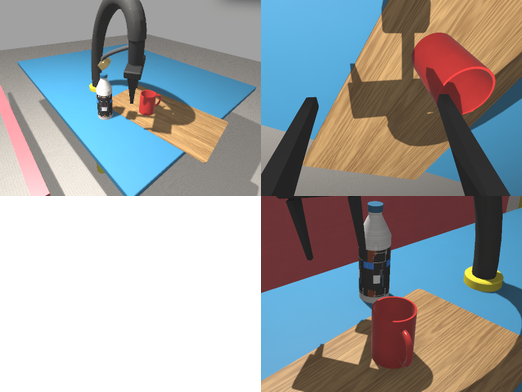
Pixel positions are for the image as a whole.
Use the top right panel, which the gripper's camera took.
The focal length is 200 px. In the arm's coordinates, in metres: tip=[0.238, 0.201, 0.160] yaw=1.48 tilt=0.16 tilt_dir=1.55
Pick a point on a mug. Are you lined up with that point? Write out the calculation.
Mug: at (447, 62)
Going straight down, the gripper lands at: (359, 28)
Offset right in the image ≈ 0.092 m
Offset up in the image ≈ -0.019 m
Image right, in the arm's axes = (cos(yaw), sin(yaw)) = (cos(1.48), sin(1.48)) = (0.091, 0.996)
Image up, in the arm's axes = (-sin(yaw), cos(yaw)) = (-0.996, 0.091)
Move = offset right × image right + offset up × image up = 0.092 × (0.091, 0.996) + (-0.019) × (-0.996, 0.091) = (0.027, 0.090) m
Target = tip + move = (0.238, 0.201) + (0.027, 0.090) = (0.265, 0.291) m
Distance to move = √(0.027² + 0.090²) = 0.094 m
Lined up (within 0.02 m)? 0.094 ≥ 0.02, so no
